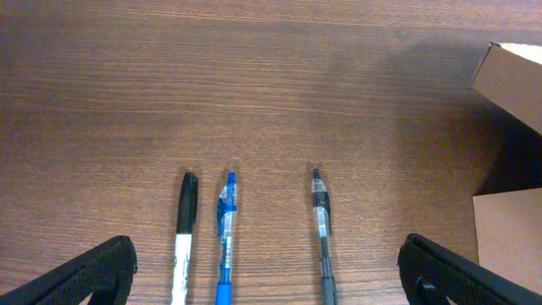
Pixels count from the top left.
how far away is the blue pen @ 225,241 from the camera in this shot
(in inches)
Estimated at 8.7 inches.
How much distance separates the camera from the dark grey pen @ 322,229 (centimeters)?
Somewhere near 22.7 centimeters.
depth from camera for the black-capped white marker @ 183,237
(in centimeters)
Estimated at 21.6 centimeters.
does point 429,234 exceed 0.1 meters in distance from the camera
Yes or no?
Yes
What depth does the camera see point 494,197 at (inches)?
The camera is 8.7 inches from point 494,197.
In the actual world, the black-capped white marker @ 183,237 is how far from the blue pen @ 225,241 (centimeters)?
Around 3.3 centimeters.
